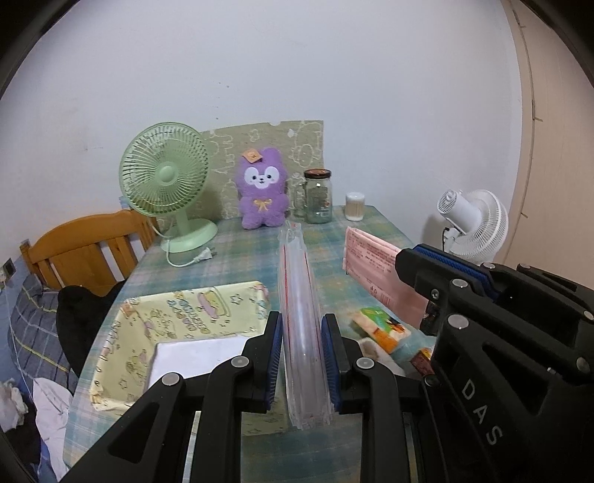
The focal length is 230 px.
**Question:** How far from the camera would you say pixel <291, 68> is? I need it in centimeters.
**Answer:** Roughly 47.8 centimeters from the viewpoint.

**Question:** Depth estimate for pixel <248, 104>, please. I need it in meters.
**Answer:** It's roughly 0.522 meters from the lens.

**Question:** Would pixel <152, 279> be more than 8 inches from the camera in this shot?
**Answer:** Yes

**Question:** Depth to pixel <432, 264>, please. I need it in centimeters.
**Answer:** The depth is 9.7 centimeters.

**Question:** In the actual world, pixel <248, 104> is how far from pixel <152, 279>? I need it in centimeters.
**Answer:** Best guess: 52.2 centimeters.

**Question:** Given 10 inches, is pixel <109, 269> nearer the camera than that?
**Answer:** No

